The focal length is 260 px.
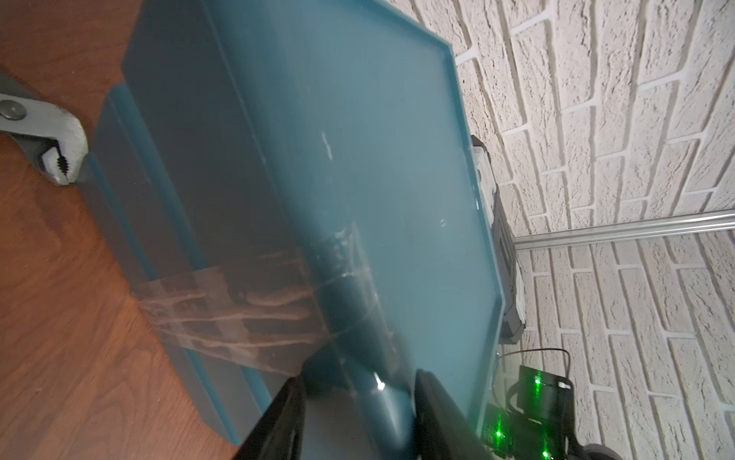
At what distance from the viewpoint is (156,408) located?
21.1 centimetres

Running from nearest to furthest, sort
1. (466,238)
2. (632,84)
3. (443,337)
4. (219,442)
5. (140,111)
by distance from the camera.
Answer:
(140,111), (443,337), (466,238), (219,442), (632,84)

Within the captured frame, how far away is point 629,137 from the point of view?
49.8 centimetres

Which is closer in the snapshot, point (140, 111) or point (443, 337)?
point (140, 111)

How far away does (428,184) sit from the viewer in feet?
0.442

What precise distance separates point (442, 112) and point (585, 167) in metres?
0.610

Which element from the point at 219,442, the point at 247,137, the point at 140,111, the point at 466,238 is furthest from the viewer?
the point at 219,442

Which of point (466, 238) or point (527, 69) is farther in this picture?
point (527, 69)

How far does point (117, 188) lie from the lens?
0.148 m

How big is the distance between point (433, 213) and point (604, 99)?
534mm

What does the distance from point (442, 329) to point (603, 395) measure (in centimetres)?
79.1

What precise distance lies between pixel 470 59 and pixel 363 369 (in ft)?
1.639

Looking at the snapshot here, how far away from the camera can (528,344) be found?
0.739 metres

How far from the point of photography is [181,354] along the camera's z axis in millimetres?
192

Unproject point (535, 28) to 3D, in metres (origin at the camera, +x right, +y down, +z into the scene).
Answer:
(0.254, -0.282, 0.378)

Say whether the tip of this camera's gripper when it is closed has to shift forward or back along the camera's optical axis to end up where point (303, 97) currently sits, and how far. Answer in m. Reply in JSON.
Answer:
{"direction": "back", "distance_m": 0.026}

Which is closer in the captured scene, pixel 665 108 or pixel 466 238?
pixel 466 238

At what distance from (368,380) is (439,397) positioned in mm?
22

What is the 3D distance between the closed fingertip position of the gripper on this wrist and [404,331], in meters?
0.022

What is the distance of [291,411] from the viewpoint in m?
0.074

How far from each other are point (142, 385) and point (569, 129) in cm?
72.0

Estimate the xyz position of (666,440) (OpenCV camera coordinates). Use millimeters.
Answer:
(637, 406, 537)

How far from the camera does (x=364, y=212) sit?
8.7 centimetres

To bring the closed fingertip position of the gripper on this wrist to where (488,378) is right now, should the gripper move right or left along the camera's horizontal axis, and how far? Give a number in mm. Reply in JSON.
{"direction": "right", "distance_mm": 78}

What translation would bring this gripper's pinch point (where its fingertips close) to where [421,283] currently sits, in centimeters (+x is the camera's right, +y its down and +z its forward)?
(2.6, -2.9, 2.0)

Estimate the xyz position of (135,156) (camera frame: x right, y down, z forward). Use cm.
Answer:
(-10.5, -3.3, 11.8)

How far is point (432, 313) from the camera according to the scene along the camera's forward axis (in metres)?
0.119
